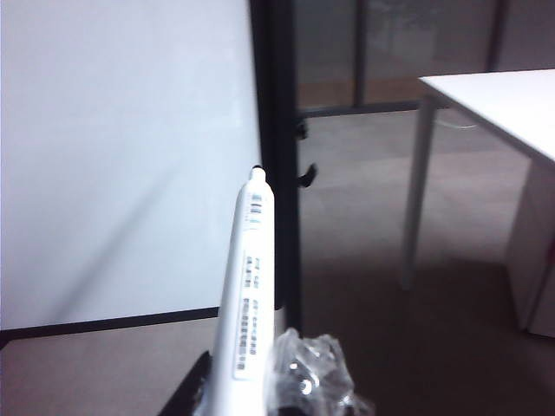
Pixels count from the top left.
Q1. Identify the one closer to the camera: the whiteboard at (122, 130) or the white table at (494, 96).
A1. The whiteboard.

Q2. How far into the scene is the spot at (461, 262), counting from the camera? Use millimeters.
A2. Approximately 1716 millimeters.

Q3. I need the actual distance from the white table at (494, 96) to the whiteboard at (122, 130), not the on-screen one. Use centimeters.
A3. Approximately 93.7 centimeters.

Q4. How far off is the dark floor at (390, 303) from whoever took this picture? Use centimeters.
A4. Approximately 152.1 centimeters.

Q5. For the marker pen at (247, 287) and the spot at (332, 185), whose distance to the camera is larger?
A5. The spot at (332, 185).

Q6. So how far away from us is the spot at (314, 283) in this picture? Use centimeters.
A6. Approximately 163.3 centimeters.

